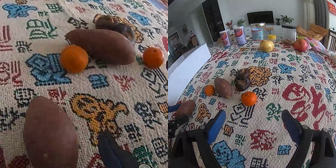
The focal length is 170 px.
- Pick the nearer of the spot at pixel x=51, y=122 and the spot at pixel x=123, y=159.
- The spot at pixel x=123, y=159 is closest.
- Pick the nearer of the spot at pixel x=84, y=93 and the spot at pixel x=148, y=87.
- The spot at pixel x=84, y=93 is closest.
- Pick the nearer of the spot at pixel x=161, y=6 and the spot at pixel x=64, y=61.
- The spot at pixel x=64, y=61 is closest.
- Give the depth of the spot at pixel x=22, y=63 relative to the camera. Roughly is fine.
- Approximately 7 inches.
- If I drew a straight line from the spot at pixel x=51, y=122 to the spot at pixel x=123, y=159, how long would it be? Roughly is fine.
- 2 inches
